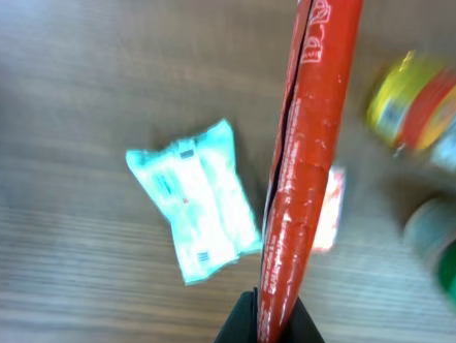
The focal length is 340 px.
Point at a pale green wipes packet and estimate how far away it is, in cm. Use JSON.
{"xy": [187, 177], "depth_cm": 25.5}
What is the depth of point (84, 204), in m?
0.286
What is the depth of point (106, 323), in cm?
34.1
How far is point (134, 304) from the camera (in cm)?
33.3
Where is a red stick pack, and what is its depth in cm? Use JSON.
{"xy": [327, 17], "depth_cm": 6.3}
